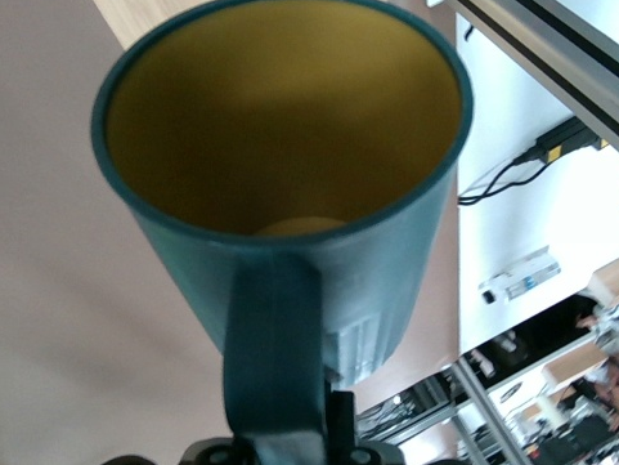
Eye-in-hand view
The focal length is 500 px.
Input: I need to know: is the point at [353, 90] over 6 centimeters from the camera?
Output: yep
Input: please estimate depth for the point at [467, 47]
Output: approx. 58.7 centimeters
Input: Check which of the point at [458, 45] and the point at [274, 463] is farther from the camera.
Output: the point at [458, 45]
